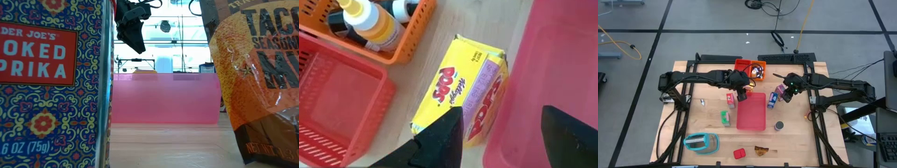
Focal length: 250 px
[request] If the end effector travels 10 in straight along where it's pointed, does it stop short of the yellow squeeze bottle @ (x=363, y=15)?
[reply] No
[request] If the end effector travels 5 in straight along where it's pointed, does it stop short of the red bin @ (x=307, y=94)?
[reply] Yes
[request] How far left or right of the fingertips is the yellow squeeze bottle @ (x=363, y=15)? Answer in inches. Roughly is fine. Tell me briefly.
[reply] Roughly 4 in left.
